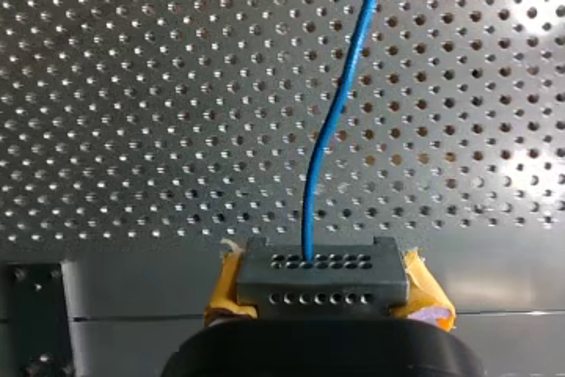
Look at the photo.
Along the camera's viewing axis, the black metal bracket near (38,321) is 38.7 cm out.
